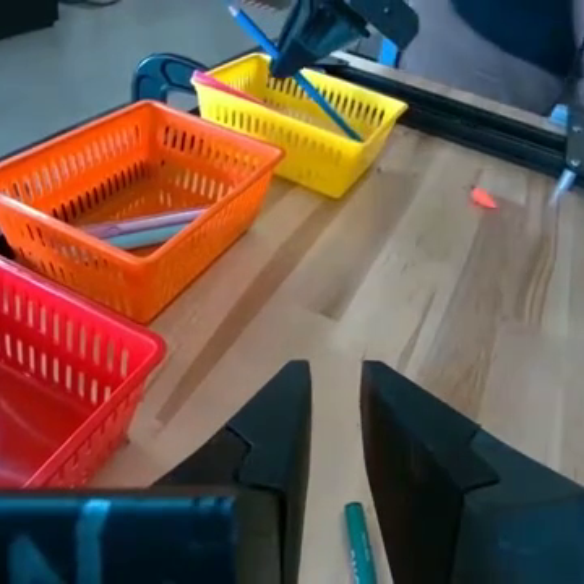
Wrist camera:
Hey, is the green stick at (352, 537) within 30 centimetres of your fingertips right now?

Yes

